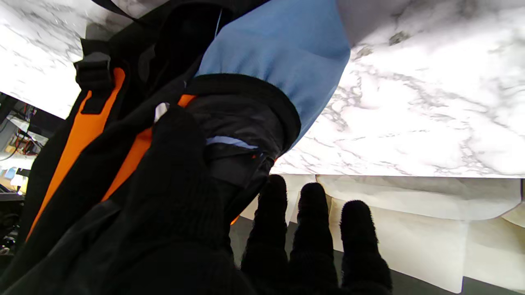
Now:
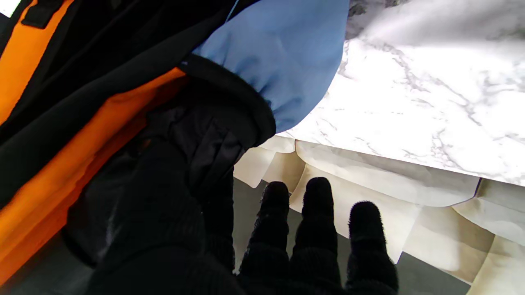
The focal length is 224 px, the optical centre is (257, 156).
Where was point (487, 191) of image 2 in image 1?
out of view
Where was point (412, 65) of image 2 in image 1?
[425, 87]
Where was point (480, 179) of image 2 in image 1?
[521, 181]
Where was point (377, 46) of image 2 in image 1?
[387, 77]
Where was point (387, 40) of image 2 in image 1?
[396, 70]
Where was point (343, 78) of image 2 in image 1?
[359, 110]
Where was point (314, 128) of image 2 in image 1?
[336, 160]
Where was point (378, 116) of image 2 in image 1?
[400, 137]
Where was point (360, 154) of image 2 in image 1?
[386, 178]
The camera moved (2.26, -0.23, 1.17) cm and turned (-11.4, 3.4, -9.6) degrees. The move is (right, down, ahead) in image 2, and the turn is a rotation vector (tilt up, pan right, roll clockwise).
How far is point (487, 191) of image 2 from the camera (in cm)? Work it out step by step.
In image 1: out of view, so can't triangulate
Estimated depth ≈ 44.1 cm
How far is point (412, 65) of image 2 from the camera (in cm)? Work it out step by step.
In image 1: (425, 87)
Lens distortion: small
Corrected for the turn = (425, 87) rotated by (11.4, -3.4, 9.6) degrees = (429, 69)
Disparity in x = 429 - 412 = 17 px
Pixels from centre = 429 - 257 = 172 px
Depth = (focal length · move right - pixels from centre · move ahead) / disparity = (224 · 2.26 - 172 · 1.17) / 17 = (506.24 - 201.24) / 17 = 305 / 17 = 17.9 cm
